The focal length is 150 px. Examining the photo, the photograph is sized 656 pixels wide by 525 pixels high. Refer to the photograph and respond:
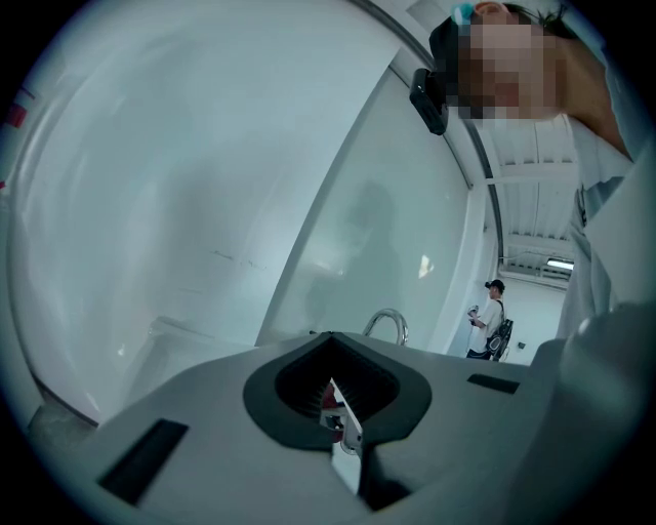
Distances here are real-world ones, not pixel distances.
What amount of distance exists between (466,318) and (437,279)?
80.8 centimetres

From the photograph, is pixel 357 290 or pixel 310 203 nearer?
pixel 310 203

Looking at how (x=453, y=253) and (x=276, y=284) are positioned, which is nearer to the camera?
(x=276, y=284)

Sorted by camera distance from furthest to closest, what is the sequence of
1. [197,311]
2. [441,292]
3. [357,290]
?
[441,292] → [357,290] → [197,311]

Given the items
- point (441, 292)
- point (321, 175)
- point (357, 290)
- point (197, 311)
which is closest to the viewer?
point (197, 311)

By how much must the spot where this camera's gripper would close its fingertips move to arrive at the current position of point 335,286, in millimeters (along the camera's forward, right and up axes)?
(501, 18, -47)

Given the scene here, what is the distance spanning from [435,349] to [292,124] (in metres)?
1.936

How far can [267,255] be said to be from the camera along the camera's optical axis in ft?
1.083

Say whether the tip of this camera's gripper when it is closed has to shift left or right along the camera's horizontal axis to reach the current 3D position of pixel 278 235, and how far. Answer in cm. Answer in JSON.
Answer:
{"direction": "left", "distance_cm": 12.2}

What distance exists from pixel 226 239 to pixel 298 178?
0.214 m

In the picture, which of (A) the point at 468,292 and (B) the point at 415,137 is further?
(A) the point at 468,292

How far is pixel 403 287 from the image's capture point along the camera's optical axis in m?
0.849

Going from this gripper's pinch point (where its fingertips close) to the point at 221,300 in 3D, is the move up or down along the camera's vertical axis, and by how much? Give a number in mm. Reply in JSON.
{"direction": "down", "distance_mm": 33}

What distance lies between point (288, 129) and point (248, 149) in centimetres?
11.3

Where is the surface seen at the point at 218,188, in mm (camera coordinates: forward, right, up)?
(262, -228, 152)

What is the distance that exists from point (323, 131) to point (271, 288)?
43.0cm

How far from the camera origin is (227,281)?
296mm

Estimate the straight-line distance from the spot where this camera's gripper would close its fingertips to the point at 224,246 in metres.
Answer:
0.298

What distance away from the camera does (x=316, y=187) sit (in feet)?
1.177

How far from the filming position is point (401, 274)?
32.22 inches

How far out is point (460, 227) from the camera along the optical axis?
1291 millimetres

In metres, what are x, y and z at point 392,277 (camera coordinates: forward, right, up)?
(0.778, 0.332, -0.083)

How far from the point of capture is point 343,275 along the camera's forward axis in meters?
0.622

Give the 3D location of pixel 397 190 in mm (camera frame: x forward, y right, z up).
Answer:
(716, 350, 368)

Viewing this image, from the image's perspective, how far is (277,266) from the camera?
0.344m

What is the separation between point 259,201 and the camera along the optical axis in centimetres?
30.6

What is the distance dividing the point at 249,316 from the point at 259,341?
242mm
